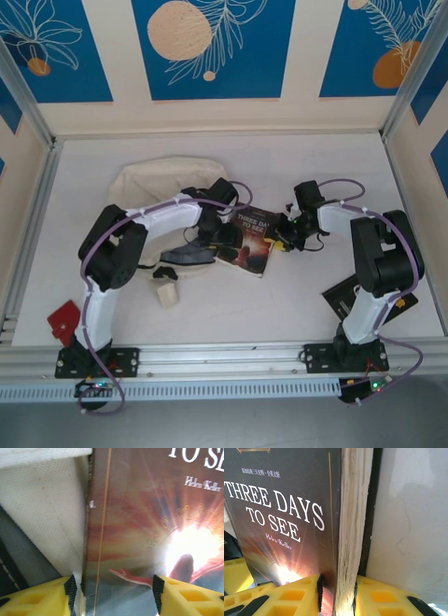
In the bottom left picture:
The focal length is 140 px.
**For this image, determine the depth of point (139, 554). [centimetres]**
8.8 cm.

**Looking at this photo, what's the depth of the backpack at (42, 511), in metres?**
0.068 m.

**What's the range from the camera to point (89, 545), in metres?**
0.074 m.

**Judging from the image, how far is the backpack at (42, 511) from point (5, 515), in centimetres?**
1.6 cm.

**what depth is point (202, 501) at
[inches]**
3.7 in.

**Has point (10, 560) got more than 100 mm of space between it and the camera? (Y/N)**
N.

